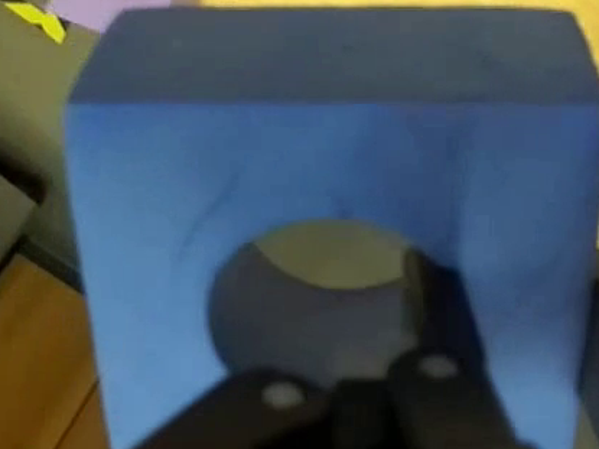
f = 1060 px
Input: How far back from the lens is the blue block located at [332, 156] (metres)? Leave out the unit.
Output: 0.147
Input: between the spot at [195, 260] and the spot at [38, 5] which is further from camera
Output: spot at [38, 5]
Input: How far back from the lens is the spot at [357, 124] (metres)? Leave out the unit.
Output: 0.144
Input: I need to know which of the spot at [306, 29] and the spot at [74, 416] is farther from the camera.
Output: spot at [74, 416]
Input: closer one? the spot at [199, 83] / the spot at [2, 224]
Output: spot at [199, 83]
Input: Judging from the image, how far is the spot at [74, 416] from the blue block located at [332, 156] (metres)? Leave out the unit.
Output: 2.542
